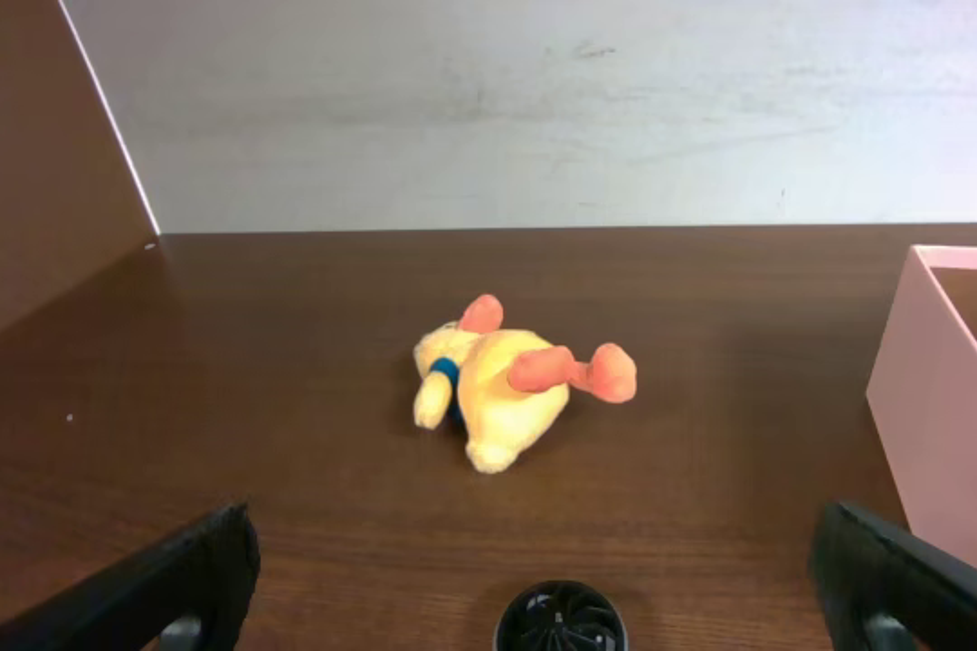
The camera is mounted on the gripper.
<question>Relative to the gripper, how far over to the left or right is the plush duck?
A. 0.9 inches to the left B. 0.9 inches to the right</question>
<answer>A</answer>
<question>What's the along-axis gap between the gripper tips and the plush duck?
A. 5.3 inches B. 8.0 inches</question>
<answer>B</answer>
